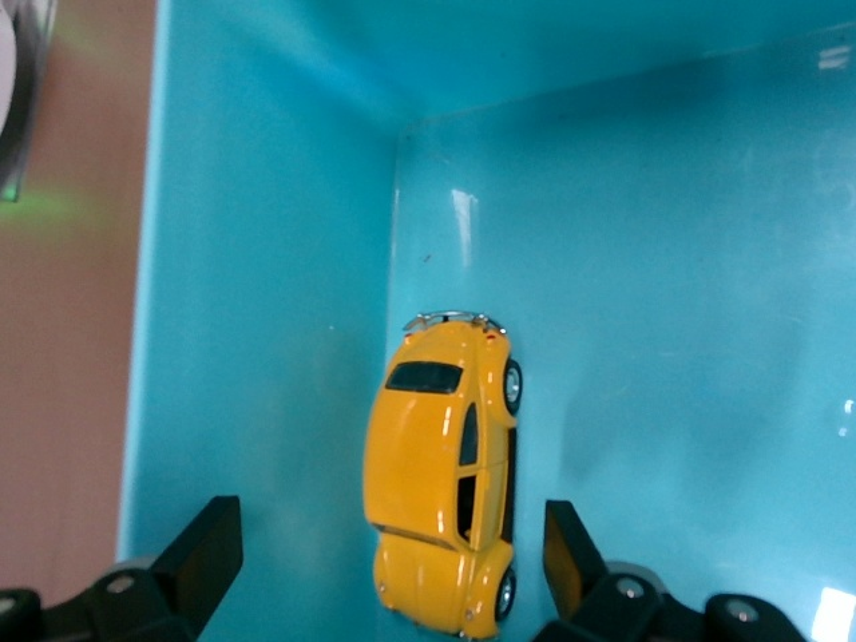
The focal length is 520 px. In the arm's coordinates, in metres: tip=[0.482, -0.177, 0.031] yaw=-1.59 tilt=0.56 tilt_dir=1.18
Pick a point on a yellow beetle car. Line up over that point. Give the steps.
Yellow beetle car: at (442, 476)
Spot straight below the gripper: (397, 511)
Offset right in the picture ≈ 0.016 m
Offset up in the picture ≈ 0.012 m
Picture right, in the arm's axes = (cos(yaw), sin(yaw)) = (cos(-1.59), sin(-1.59)) = (-0.019, -1.000)
Picture up, in the arm's axes = (-sin(yaw), cos(yaw)) = (1.000, -0.019)
Move = offset right · picture right + offset up · picture up = 0.016 · (-0.019, -1.000) + 0.012 · (1.000, -0.019) = (0.012, -0.016) m
Target = tip + move = (0.482, -0.177) + (0.012, -0.016) = (0.494, -0.193) m
Length of the move = √(0.012² + (-0.016)²) = 0.02000 m
Already lined up (within 0.02 m)? 0.02000 ≥ 0.02, so no
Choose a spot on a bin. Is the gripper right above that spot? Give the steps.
Bin: at (256, 268)
Spot straight below the gripper: (397, 511)
Offset right in the picture ≈ -0.029 m
Offset up in the picture ≈ 0.076 m
Picture right, in the arm's axes = (cos(yaw), sin(yaw)) = (cos(-1.59), sin(-1.59)) = (-0.019, -1.000)
Picture up, in the arm's axes = (-sin(yaw), cos(yaw)) = (1.000, -0.019)
Move = offset right · picture right + offset up · picture up = -0.029 · (-0.019, -1.000) + 0.076 · (1.000, -0.019) = (0.077, 0.028) m
Target = tip + move = (0.482, -0.177) + (0.077, 0.028) = (0.559, -0.149) m
Length of the move = √(0.077² + 0.028²) = 0.082 m
Lined up (within 0.02 m)? 0.082 ≥ 0.02, so no
